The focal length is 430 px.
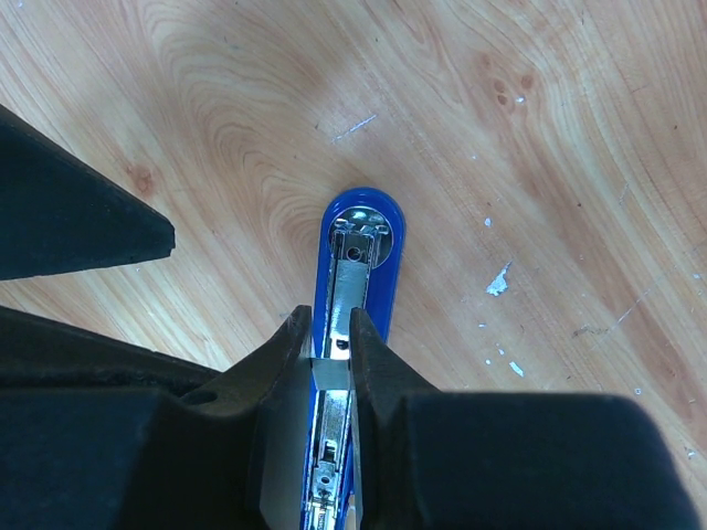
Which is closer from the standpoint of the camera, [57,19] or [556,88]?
[556,88]

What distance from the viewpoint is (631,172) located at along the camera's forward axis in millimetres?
174

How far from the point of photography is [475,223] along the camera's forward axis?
0.188 meters

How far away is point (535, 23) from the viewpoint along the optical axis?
6.59 inches

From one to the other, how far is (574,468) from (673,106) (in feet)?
0.629

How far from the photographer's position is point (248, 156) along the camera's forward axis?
7.71 inches

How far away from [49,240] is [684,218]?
230 millimetres

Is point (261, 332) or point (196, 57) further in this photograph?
point (261, 332)

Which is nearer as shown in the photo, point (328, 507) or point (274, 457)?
point (274, 457)

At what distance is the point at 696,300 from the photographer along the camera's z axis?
18.1 cm

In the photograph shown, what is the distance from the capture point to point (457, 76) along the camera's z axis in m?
0.176

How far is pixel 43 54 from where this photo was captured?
0.653 feet

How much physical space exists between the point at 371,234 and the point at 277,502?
121 mm

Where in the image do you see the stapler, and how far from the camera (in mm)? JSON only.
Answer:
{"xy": [363, 236], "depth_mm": 177}

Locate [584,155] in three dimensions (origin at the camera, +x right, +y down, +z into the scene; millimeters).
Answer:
(96, -44, 175)

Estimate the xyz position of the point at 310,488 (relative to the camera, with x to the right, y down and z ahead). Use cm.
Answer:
(-1.8, 10.5, 19.9)

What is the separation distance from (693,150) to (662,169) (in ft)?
0.041

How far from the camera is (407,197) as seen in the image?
18.9 centimetres
